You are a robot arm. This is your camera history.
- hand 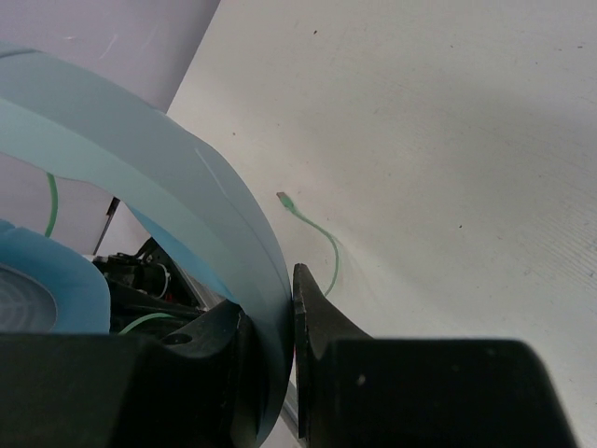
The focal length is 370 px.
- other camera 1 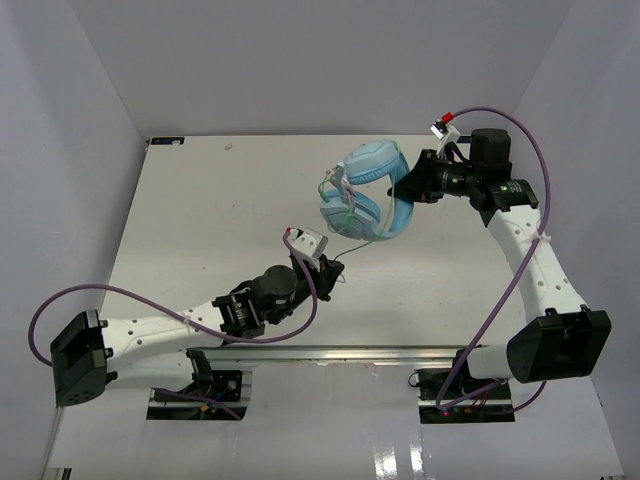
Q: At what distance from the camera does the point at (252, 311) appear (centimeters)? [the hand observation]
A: Its depth is about 9.3 cm.
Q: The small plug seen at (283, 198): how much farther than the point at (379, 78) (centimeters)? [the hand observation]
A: About 7.4 cm further away.
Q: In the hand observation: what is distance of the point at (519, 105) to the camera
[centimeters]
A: Roughly 36.3 cm from the viewpoint.
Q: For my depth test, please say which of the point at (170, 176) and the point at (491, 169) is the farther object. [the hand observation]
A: The point at (491, 169) is further.
